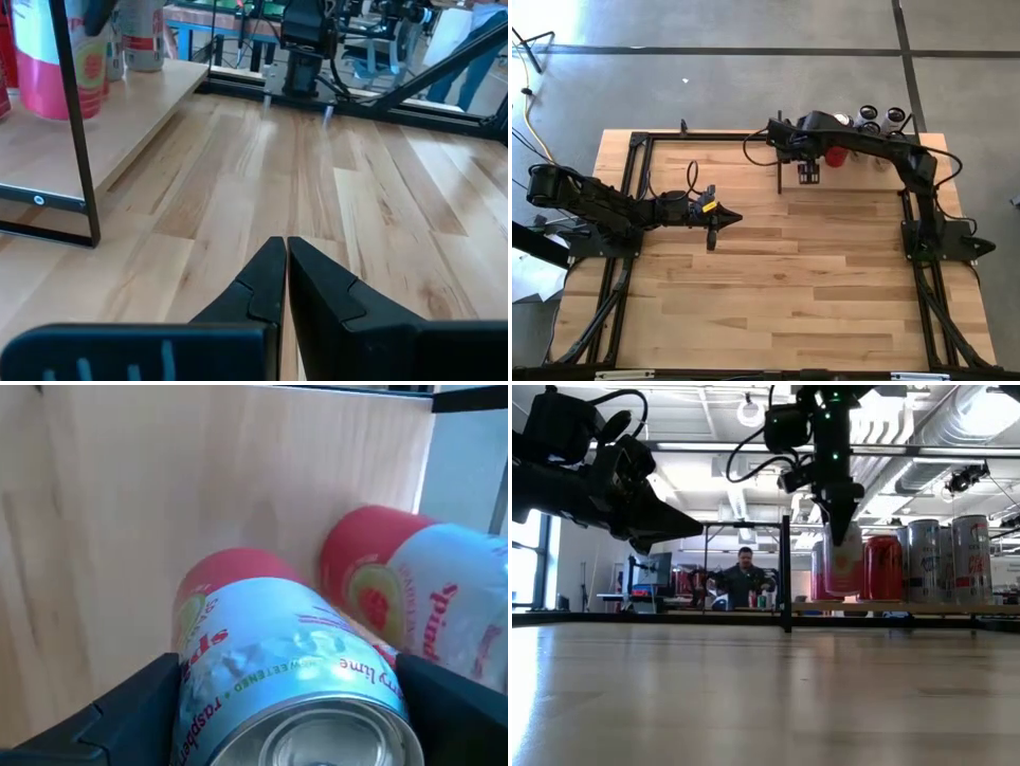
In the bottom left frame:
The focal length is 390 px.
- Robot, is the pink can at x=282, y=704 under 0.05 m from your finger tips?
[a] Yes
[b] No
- [a]
